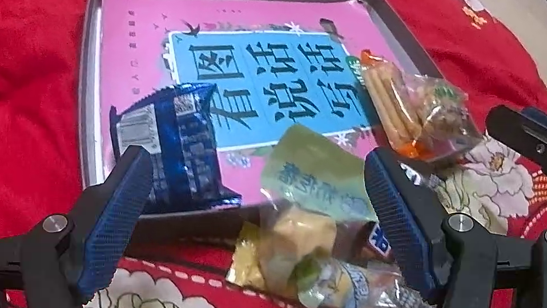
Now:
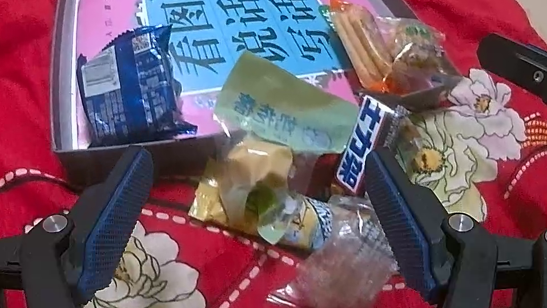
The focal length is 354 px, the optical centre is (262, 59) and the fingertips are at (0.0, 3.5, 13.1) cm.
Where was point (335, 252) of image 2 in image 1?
out of view
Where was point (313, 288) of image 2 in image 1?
out of view
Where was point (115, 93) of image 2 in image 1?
[155, 157]
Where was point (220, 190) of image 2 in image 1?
[260, 257]
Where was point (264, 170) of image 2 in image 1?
[311, 244]
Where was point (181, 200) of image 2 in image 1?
[218, 264]
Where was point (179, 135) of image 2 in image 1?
[222, 204]
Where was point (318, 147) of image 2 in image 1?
[356, 215]
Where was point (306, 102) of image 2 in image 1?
[347, 171]
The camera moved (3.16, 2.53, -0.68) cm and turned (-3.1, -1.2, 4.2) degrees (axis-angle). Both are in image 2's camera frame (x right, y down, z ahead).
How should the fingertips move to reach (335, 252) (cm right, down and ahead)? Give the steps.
Same point in image 1: out of view, so can't triangulate
Depth by eye: about 14.4 cm
Right of the camera: about 3.4 cm
Down from the camera: about 9.0 cm
Offset = (right, down, depth) - fingertips = (3.4, 9.0, 14.4) - (0.0, 3.5, 13.1) = (3.4, 5.5, 1.3) cm
Between the fingers? no
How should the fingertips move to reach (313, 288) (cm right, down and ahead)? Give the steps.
Same point in image 1: out of view, so can't triangulate
Depth by eye: about 14.1 cm
Right of the camera: about 2.4 cm
Down from the camera: about 10.9 cm
Offset = (right, down, depth) - fingertips = (2.4, 10.9, 14.1) - (0.0, 3.5, 13.1) = (2.4, 7.4, 1.0) cm
Between the fingers? no
